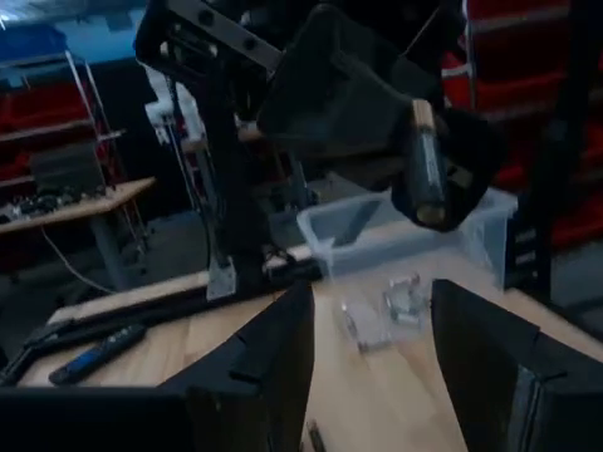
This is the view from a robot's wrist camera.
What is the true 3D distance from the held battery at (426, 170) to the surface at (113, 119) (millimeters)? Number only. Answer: 3769
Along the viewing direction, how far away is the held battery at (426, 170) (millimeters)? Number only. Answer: 118
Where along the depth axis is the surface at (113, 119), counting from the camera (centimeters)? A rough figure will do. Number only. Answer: 344
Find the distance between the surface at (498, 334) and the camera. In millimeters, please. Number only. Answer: 70
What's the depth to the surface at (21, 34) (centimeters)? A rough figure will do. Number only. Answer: 315
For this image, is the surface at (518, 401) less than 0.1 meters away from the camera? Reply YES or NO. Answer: YES
